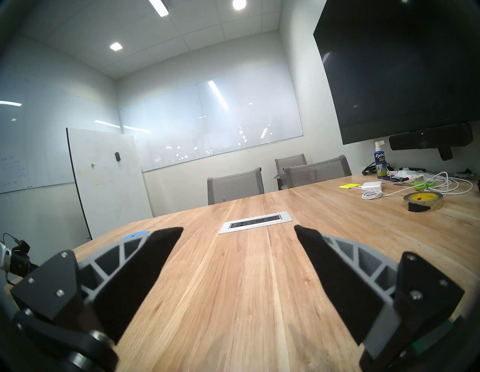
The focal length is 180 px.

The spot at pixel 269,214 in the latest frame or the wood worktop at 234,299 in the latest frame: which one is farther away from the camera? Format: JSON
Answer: {"value": "spot at pixel 269,214 in the latest frame"}
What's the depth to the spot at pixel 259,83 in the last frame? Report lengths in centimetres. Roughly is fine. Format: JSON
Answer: {"value_cm": 286}
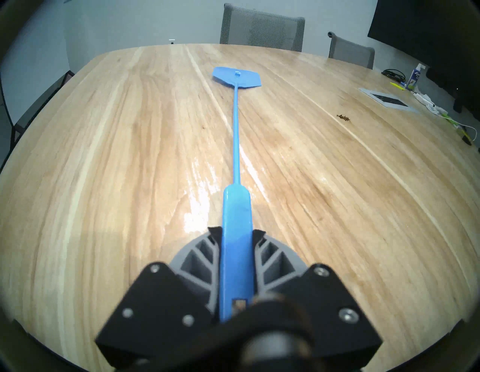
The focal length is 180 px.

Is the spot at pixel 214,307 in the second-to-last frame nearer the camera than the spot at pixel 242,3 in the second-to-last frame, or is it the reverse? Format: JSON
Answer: {"value": "spot at pixel 214,307 in the second-to-last frame"}
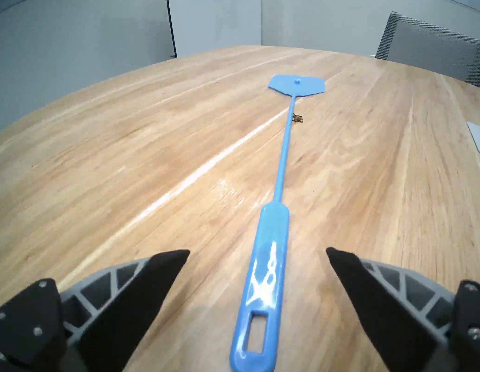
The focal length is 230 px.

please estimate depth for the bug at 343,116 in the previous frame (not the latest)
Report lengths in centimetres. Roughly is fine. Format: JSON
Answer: {"value_cm": 32}
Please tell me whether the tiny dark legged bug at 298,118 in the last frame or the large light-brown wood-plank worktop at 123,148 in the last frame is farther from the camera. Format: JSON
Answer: {"value": "tiny dark legged bug"}
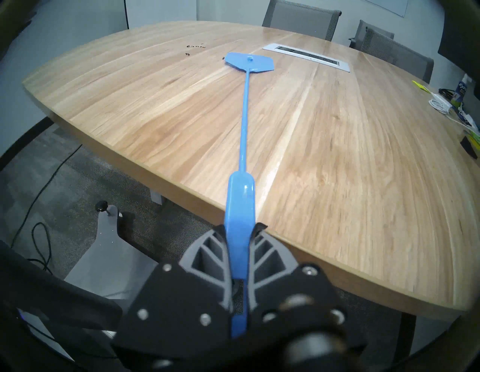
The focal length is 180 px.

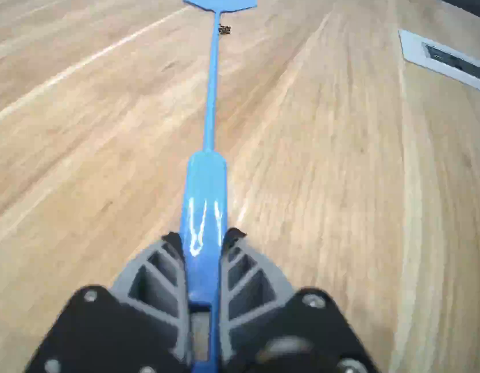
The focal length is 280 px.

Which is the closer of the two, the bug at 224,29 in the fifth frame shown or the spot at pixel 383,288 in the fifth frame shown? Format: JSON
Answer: {"value": "spot at pixel 383,288 in the fifth frame shown"}
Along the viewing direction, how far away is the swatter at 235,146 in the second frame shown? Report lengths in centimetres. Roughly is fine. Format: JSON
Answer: {"value_cm": 20}
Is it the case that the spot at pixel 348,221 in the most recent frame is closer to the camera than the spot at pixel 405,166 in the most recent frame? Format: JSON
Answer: {"value": true}
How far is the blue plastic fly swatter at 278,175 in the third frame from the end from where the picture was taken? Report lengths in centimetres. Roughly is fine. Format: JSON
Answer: {"value_cm": 20}
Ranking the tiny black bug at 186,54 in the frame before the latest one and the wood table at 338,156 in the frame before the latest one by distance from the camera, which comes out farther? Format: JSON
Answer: {"value": "tiny black bug"}
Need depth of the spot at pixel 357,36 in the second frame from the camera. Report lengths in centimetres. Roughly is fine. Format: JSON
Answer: {"value_cm": 131}
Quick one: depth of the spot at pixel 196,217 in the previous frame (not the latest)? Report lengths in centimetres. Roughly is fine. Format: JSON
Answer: {"value_cm": 96}
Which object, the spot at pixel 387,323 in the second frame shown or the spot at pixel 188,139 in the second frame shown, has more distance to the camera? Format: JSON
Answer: {"value": "spot at pixel 188,139 in the second frame shown"}
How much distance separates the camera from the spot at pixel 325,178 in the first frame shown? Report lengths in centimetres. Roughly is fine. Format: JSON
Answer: {"value_cm": 123}
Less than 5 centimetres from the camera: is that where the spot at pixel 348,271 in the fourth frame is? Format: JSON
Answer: {"value": false}
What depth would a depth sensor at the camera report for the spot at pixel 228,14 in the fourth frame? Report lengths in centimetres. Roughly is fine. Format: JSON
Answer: {"value_cm": 232}
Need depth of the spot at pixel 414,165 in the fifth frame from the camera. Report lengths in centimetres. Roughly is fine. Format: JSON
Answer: {"value_cm": 18}
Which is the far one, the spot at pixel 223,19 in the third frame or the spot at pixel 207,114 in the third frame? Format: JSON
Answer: {"value": "spot at pixel 223,19 in the third frame"}
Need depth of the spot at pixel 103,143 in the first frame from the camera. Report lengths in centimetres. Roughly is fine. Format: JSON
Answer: {"value_cm": 225}
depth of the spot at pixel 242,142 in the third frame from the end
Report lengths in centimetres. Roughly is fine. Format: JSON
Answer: {"value_cm": 26}
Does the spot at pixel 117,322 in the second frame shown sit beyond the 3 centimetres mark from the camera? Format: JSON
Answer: {"value": true}
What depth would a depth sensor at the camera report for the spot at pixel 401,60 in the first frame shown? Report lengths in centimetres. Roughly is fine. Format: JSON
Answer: {"value_cm": 58}
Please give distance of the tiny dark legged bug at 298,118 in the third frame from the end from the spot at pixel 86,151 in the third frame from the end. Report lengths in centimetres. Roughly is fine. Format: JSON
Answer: {"value_cm": 27}
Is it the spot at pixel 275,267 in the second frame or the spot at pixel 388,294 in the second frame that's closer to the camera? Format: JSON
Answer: {"value": "spot at pixel 275,267 in the second frame"}
